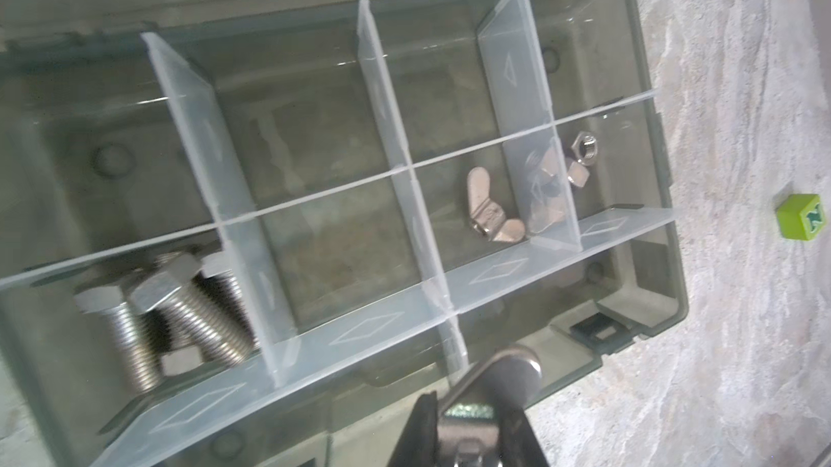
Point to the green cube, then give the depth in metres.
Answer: 802,216, 0.308 meters
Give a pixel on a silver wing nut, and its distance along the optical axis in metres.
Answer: 510,369, 0.094 meters
